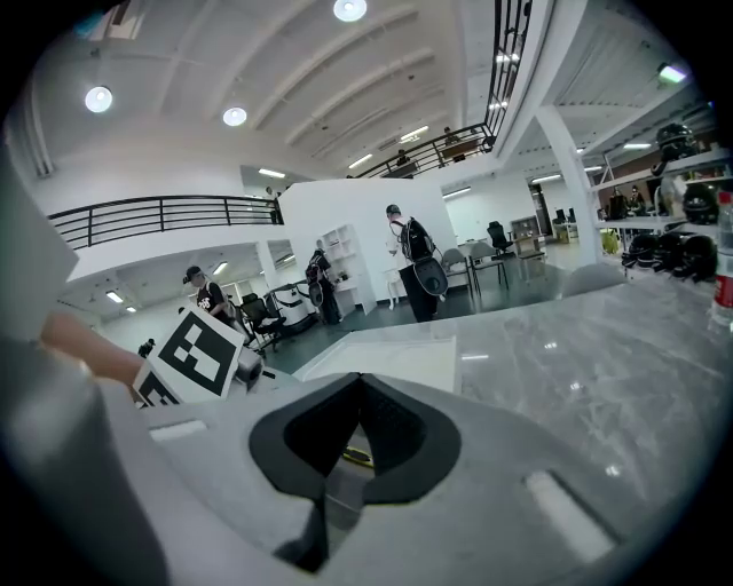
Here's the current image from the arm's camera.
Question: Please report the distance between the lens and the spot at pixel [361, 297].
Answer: 11 feet

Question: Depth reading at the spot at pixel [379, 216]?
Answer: 10 feet

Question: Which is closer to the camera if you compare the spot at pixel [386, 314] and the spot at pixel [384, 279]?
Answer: the spot at pixel [386, 314]

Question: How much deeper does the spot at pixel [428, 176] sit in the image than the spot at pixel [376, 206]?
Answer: 2 feet

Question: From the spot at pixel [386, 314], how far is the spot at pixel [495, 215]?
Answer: 13 feet

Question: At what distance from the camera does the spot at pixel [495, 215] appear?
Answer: 13 feet

